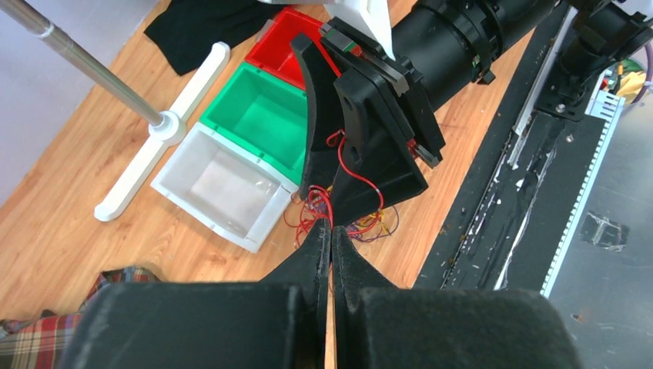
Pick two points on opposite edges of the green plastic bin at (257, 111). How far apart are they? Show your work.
Actual span ≈ 12.2 cm
Edge pixels: (249, 151), (292, 85)
Span in the image = √((292 − 249)² + (151 − 85)²) = 79 px
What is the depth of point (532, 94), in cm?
53.9
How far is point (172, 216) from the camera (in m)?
0.557
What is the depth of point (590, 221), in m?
0.473
